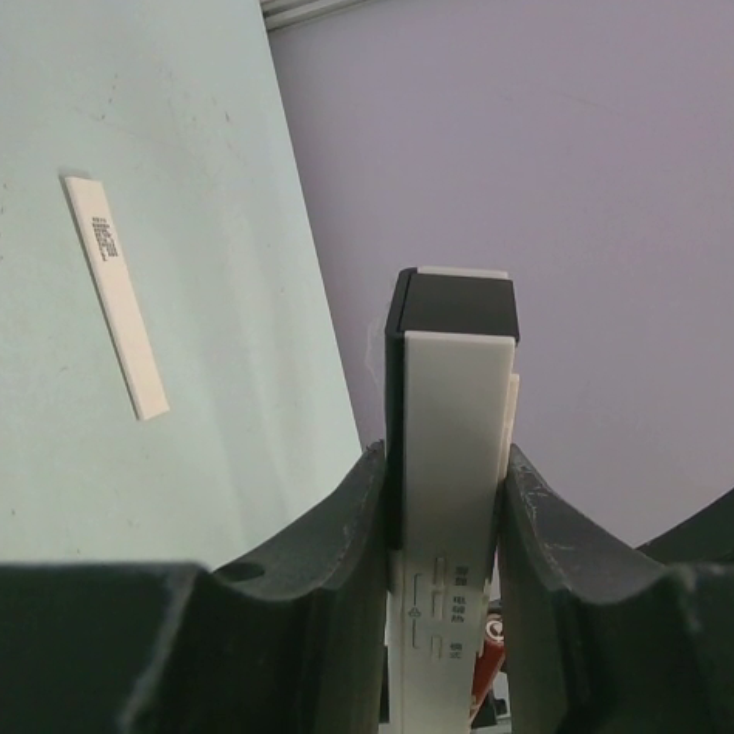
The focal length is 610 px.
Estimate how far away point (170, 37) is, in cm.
50.8
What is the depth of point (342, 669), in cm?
6.6
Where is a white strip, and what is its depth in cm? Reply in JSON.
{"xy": [88, 201], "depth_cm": 36.0}
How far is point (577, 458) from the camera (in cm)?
79.7
